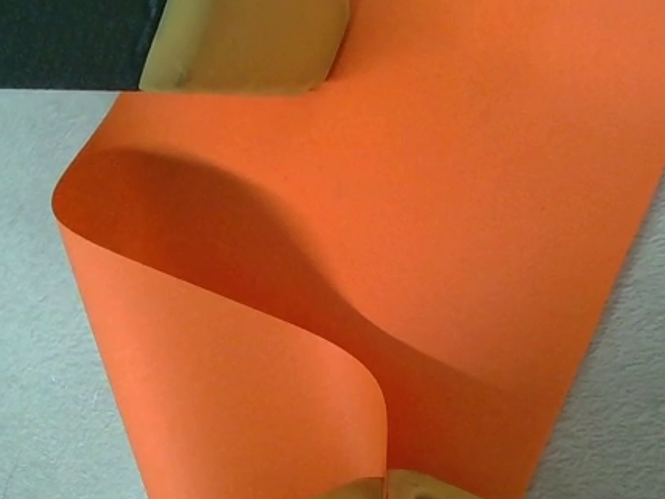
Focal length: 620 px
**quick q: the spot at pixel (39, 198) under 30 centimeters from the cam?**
yep

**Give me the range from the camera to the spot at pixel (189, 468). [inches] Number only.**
4.3

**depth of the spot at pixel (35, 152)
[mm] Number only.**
142

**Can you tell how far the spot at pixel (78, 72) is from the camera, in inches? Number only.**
2.7

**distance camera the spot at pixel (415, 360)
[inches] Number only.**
3.7

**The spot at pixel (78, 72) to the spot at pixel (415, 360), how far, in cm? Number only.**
6.0

